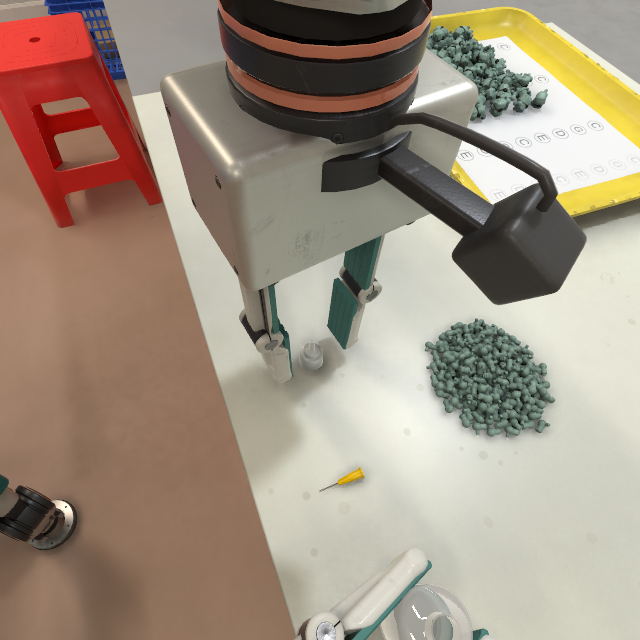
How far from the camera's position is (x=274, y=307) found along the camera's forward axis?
0.217m

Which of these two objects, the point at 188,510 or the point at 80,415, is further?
the point at 80,415

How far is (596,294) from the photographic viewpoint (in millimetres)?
369

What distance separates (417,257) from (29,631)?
1020mm

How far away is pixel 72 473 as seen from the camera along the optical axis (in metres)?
0.975

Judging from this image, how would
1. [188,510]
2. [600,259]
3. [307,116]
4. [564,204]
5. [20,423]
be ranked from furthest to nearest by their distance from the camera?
[20,423]
[188,510]
[564,204]
[600,259]
[307,116]

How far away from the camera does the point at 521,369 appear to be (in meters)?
0.317

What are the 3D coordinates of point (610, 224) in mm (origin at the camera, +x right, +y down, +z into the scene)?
(284, -94, 416)

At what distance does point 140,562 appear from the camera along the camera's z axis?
2.909ft

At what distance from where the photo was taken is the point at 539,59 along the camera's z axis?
574 mm

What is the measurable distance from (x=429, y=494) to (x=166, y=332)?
3.394 feet

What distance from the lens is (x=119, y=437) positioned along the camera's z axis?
1.022 meters

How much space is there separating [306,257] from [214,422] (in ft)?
3.152

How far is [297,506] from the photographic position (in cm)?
27.0

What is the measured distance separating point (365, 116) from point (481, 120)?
0.442 metres

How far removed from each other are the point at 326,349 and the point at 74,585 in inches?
35.19

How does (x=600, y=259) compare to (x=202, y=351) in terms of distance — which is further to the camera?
(x=202, y=351)

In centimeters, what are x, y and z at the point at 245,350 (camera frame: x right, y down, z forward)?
(-5.8, 2.4, 32.8)

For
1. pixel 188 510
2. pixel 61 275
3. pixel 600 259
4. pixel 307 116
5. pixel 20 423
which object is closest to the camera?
pixel 307 116

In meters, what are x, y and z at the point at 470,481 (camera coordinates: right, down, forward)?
(0.100, 0.107, 0.282)

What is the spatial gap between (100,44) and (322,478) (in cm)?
225.2

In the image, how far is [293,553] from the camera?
256 mm

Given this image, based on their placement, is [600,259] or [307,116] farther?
[600,259]
